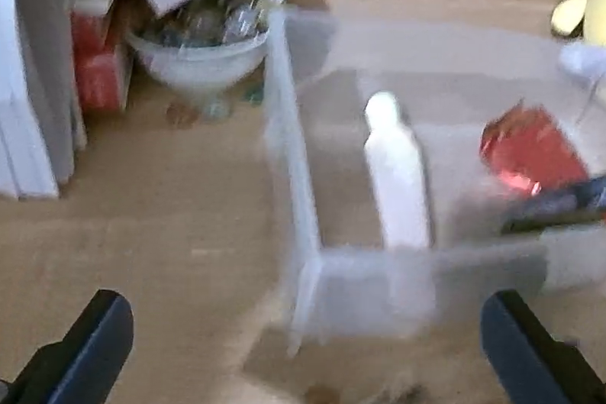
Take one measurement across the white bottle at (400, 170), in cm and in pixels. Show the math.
Physical size ≈ 3.1 cm
Edges: (371, 177), (424, 165)
Apparent size = √((424 − 371)² + (177 − 165)²) = 54 px
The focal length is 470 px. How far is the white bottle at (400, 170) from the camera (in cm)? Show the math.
Distance from the camera = focal length × physical size ÷ apparent size = 470 × 3.1 ÷ 54 = 27.0 cm
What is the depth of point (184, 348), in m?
0.190
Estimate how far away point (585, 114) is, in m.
0.325
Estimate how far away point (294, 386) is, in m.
0.184
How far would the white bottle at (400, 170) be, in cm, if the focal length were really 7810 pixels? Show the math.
Distance from the camera = focal length × physical size ÷ apparent size = 7810 × 3.1 ÷ 54 = 448.4 cm
